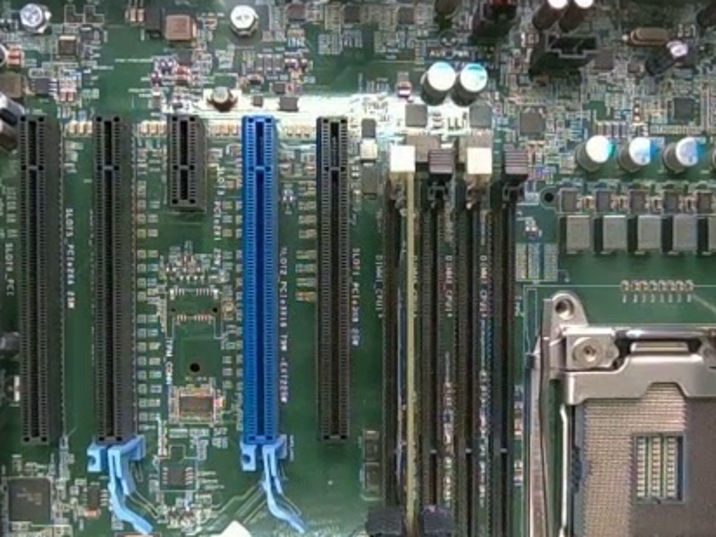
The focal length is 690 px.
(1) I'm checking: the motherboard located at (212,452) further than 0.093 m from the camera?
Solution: Yes.
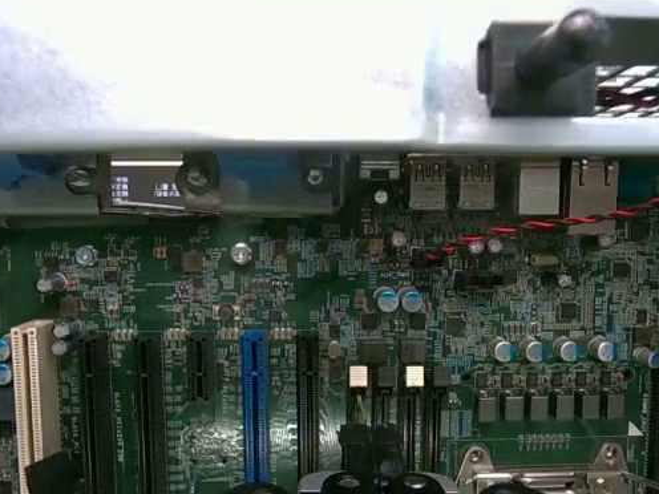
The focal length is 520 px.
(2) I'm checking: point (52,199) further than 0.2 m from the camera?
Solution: No.
